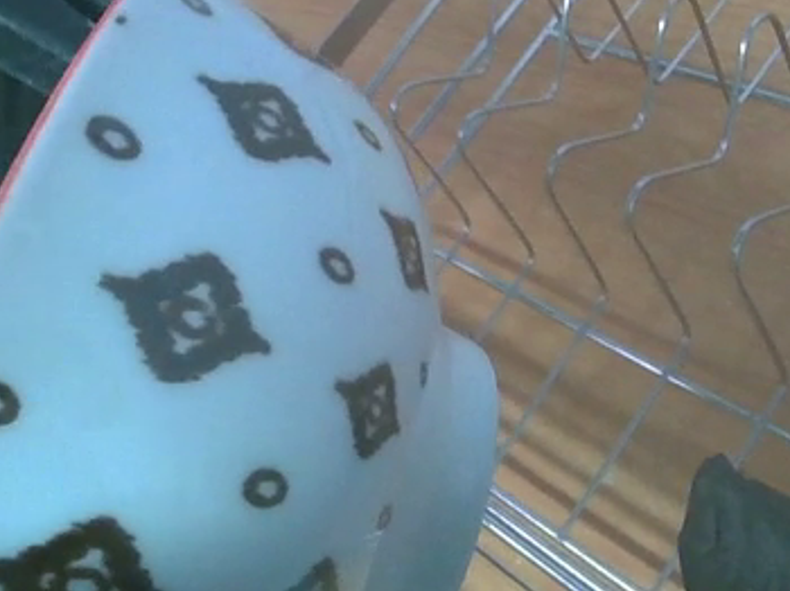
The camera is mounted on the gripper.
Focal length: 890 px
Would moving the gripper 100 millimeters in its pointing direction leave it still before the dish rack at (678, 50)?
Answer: yes
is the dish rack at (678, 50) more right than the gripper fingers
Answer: yes
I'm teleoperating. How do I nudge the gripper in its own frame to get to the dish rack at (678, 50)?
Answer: 167 millimeters to the right, then 28 millimeters down, then 295 millimeters forward
